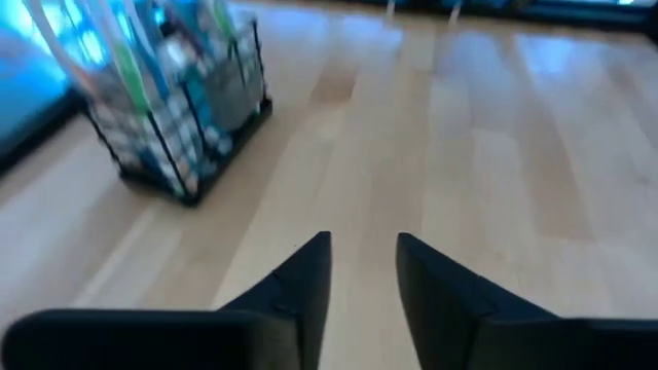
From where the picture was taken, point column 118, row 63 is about 21.4 cm away.
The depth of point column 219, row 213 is 28.5 cm.
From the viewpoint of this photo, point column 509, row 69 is 44.8 cm away.
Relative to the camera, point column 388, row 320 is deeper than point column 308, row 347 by 15.9 cm.
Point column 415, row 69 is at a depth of 44.3 cm.
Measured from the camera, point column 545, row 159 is 33.3 cm away.
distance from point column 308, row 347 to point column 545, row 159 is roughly 35.0 cm
